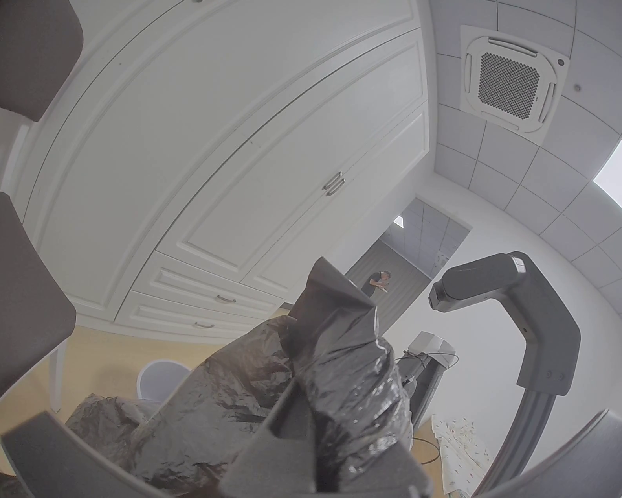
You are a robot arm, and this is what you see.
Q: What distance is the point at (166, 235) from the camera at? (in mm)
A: 556
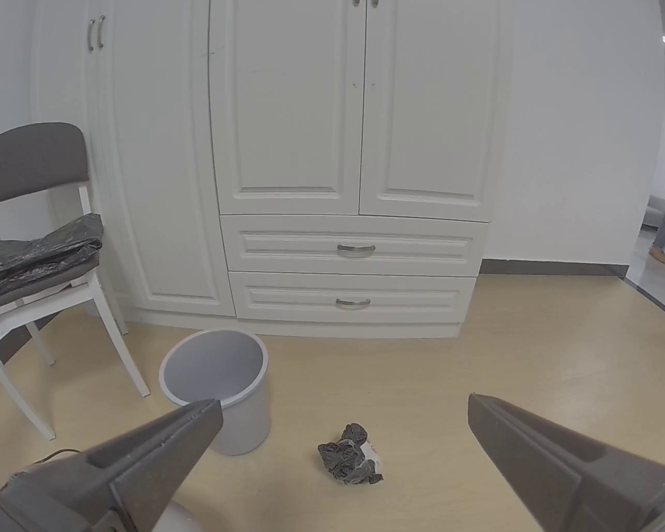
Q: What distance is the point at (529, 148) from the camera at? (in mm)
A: 1095
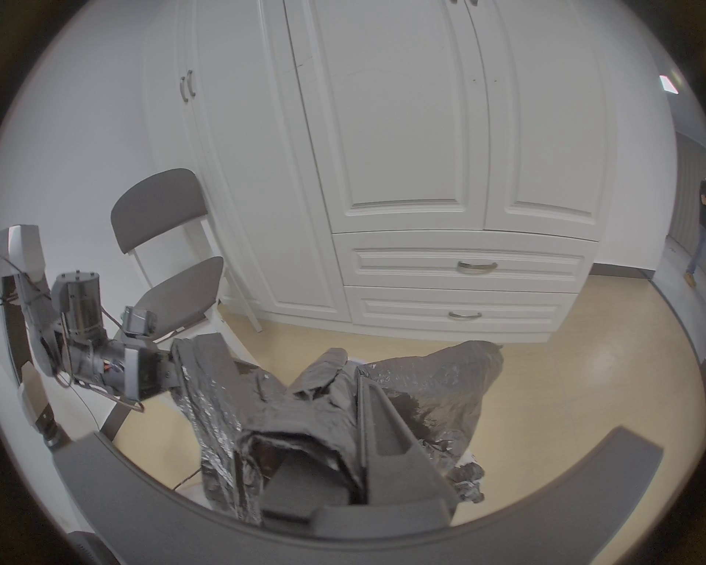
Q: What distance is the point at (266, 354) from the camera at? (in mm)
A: 763
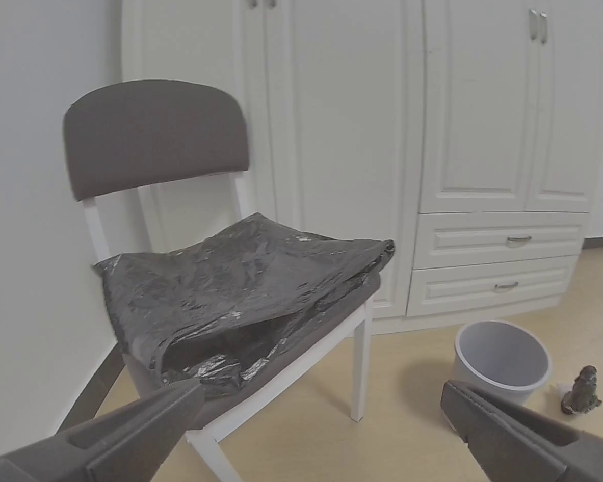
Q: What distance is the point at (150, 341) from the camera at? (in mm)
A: 188
